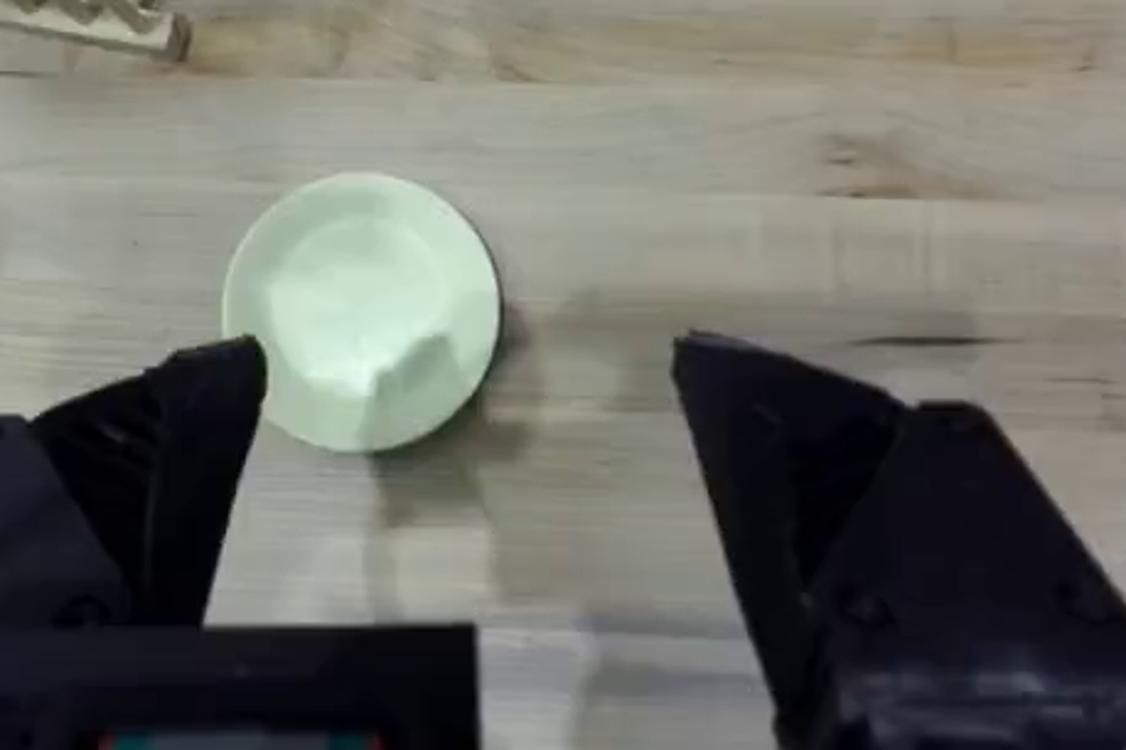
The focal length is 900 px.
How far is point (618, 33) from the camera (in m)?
0.381
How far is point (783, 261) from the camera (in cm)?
36.8
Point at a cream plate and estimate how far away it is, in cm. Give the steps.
Pixel: (362, 308)
Edge pixels: (305, 184), (423, 435)
Apparent size = √((423 − 305)² + (435 − 184)²) = 277 px
True size ≈ 11.5 cm
Distance from the camera = focal length × true size / apparent size = 900 × 11.5 / 277 = 37.4 cm
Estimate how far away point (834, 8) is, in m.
0.376
